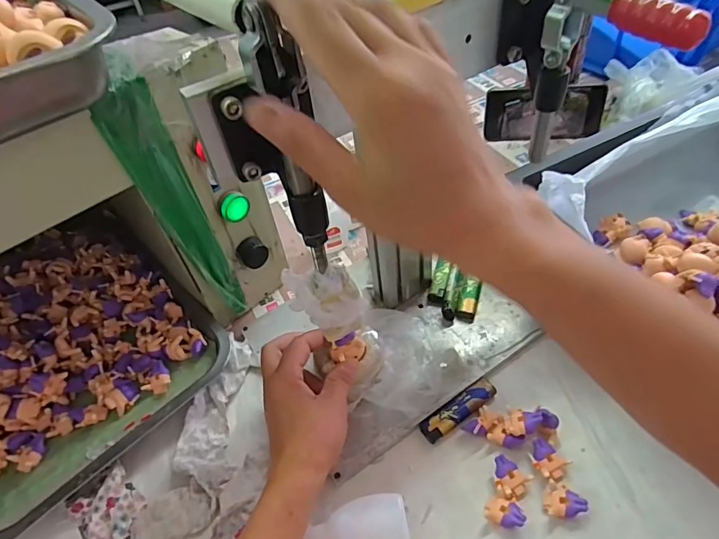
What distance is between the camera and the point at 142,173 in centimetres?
36.1

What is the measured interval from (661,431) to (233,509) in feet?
1.038

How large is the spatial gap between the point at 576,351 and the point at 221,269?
347 mm

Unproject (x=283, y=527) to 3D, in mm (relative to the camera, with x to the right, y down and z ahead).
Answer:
(-51, 173, 309)

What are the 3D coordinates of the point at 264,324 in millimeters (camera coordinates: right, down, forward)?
(-105, 61, 505)

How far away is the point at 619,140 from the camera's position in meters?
0.519

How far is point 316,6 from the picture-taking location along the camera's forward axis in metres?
0.190

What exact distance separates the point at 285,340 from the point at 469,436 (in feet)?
0.618

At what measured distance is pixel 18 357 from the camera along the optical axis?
446 millimetres

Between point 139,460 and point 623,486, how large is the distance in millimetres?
419

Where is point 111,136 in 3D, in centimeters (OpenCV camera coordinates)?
(-18.0, -9.6, 33.3)

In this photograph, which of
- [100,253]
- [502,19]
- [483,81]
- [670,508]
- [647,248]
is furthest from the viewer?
[483,81]

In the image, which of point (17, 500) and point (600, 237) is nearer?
point (17, 500)

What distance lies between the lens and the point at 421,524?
0.372 m

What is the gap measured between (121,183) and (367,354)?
25.0 centimetres

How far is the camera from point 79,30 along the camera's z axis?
287 millimetres

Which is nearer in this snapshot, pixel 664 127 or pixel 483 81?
pixel 664 127

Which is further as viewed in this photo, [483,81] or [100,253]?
[483,81]

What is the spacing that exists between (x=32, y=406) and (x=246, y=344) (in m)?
0.202

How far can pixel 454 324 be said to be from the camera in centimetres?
48.6

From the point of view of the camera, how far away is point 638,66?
0.660m

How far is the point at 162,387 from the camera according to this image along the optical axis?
45.3 centimetres

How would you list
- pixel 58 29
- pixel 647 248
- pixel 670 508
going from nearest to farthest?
pixel 58 29 < pixel 670 508 < pixel 647 248
